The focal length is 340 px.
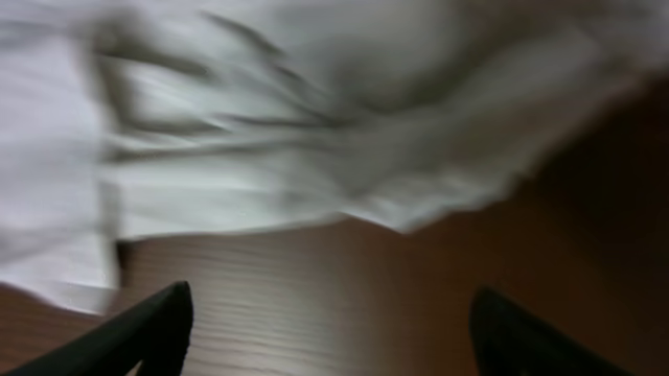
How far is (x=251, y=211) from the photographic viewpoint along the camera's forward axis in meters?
0.16

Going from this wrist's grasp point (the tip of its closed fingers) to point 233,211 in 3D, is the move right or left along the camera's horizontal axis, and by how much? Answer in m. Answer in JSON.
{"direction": "left", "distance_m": 0.047}

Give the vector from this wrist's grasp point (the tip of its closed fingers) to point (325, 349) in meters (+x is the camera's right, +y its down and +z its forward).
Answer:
(-0.003, 0.057, 0.095)

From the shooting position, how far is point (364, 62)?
178 millimetres

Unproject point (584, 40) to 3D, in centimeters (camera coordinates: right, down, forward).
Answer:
(13.4, -7.7, 17.7)

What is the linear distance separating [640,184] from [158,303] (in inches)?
9.27

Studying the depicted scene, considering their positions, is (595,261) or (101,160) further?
(595,261)

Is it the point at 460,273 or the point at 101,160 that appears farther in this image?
the point at 460,273

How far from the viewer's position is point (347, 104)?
180mm

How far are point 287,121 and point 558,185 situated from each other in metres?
0.15

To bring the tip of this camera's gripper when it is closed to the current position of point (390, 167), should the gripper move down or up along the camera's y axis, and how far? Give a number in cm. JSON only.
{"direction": "up", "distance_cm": 4.5}

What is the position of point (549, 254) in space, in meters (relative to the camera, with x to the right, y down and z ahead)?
(0.121, 0.038, 0.186)

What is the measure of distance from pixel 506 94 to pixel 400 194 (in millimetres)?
77

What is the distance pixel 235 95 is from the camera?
0.17 metres

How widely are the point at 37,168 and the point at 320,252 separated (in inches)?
5.92

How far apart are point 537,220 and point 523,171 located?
0.03 meters

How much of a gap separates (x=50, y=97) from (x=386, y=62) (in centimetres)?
17.9

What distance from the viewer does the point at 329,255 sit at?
0.610ft

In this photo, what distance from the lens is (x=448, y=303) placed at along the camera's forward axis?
18.8 cm

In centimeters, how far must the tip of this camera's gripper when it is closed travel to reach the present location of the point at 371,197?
9.3

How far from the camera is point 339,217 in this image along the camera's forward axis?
0.18 meters

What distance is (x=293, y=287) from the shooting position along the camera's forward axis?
7.37 inches

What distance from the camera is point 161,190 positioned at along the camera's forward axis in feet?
0.55

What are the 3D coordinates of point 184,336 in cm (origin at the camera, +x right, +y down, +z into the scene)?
(-4.0, 4.1, 9.1)
